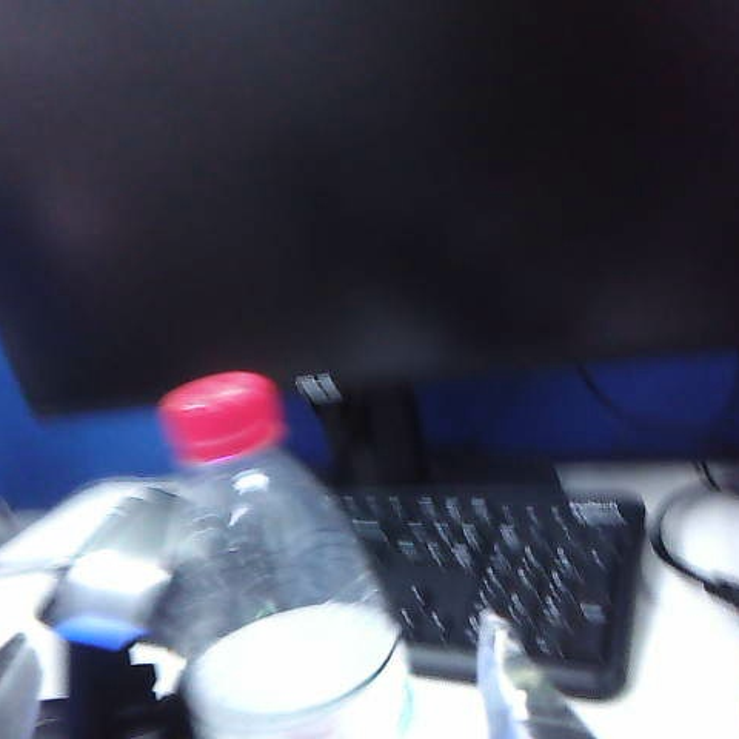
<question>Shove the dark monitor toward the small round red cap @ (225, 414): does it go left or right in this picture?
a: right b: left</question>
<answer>b</answer>
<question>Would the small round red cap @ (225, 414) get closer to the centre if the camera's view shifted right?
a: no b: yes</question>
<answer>a</answer>
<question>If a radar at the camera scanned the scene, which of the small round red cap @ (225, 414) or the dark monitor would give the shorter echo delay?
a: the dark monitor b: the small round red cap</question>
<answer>b</answer>
